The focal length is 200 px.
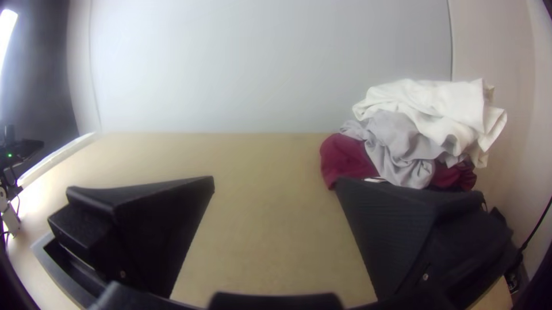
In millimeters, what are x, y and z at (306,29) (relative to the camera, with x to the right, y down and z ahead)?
(97, -328, 569)

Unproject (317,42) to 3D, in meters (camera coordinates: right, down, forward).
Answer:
(0.130, -0.286, 0.580)

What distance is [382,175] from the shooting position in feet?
0.877

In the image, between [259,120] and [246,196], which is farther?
[259,120]

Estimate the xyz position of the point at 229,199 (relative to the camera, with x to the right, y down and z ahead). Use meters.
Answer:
(-0.078, 0.114, 0.311)

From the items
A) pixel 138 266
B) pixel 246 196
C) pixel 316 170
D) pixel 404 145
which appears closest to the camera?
pixel 138 266

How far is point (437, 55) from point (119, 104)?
4.867ft

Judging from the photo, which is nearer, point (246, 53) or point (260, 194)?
point (260, 194)

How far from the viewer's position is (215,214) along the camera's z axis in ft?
0.901

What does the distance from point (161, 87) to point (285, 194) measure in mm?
719

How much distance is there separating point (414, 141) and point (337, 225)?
0.513 feet

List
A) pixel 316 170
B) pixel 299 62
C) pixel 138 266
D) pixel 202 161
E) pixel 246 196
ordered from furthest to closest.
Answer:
1. pixel 299 62
2. pixel 202 161
3. pixel 316 170
4. pixel 246 196
5. pixel 138 266

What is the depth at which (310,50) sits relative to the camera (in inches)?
23.30

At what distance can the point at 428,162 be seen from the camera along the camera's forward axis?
0.207 meters

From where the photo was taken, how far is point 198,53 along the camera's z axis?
25.81 inches

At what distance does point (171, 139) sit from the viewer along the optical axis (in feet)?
1.931

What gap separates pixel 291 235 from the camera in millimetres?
232

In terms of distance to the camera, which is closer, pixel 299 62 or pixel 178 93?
pixel 299 62

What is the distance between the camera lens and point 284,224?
0.253 m

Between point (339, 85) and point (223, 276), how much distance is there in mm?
607

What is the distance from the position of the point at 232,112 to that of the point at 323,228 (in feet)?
1.861

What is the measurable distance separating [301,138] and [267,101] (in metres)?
0.214

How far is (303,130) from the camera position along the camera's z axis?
0.692 m
